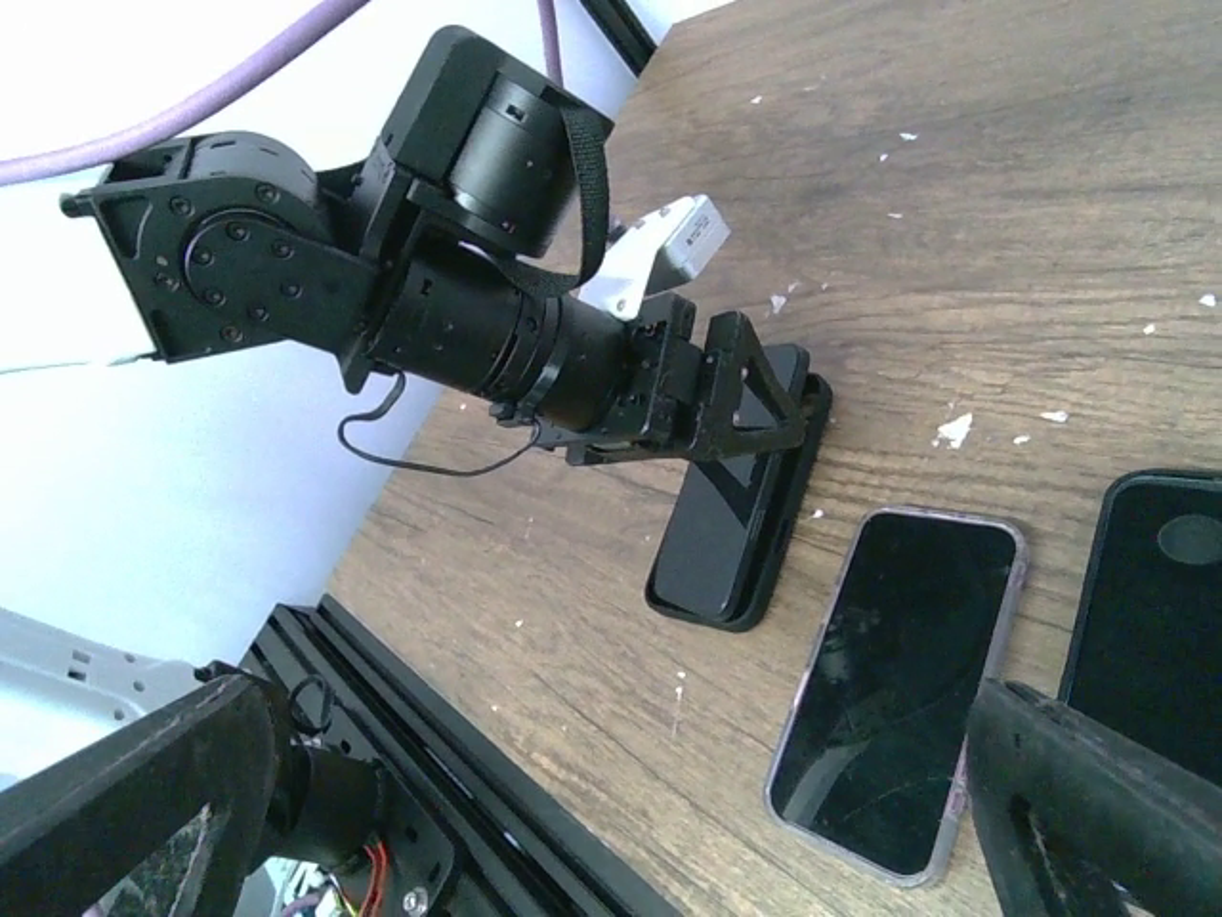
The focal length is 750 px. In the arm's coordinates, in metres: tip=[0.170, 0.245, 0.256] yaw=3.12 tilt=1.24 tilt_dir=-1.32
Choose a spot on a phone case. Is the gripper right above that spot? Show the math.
Phone case: at (1016, 572)
Where the gripper would land: below the picture
Error right in the picture ≈ 0.024 m
Error up in the picture ≈ 0.125 m
Picture right, in the arm's axes = (cos(yaw), sin(yaw)) = (cos(3.12), sin(3.12)) = (-1.000, 0.022)
Picture up, in the arm's axes = (-sin(yaw), cos(yaw)) = (-0.022, -1.000)
Move = error right × picture right + error up × picture up = 0.024 × (-1.000, 0.022) + 0.125 × (-0.022, -1.000) = (-0.027, -0.124) m
Goal = tip + move = (0.170, 0.245) + (-0.027, -0.124) = (0.143, 0.121) m
Distance to move = √((-0.027)² + (-0.124)²) = 0.127 m
Lined up (within 0.02 m)? 0.127 ≥ 0.02, so no
